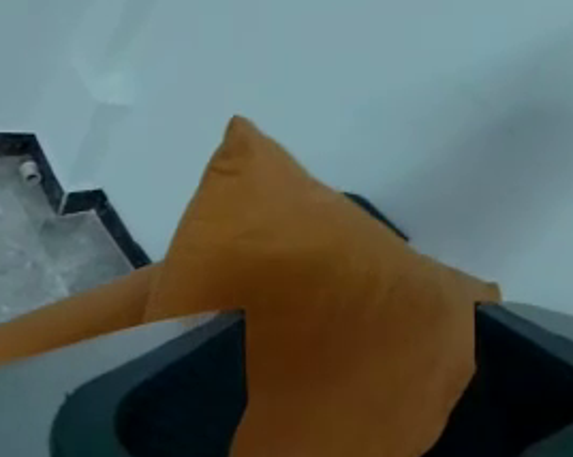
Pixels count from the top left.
| the spot at pixel column 471, row 103 camera distance | 49.7 cm |
| the spot at pixel column 479, row 116 camera distance | 49.7 cm |
| the spot at pixel column 255, row 77 camera distance | 67.0 cm |
| the spot at pixel column 426, row 214 camera distance | 59.2 cm |
| the spot at pixel column 409, row 174 camera distance | 58.5 cm |
| the spot at pixel column 114, row 186 camera distance | 93.6 cm |
| the spot at pixel column 69, row 176 depth estimate | 91.5 cm |
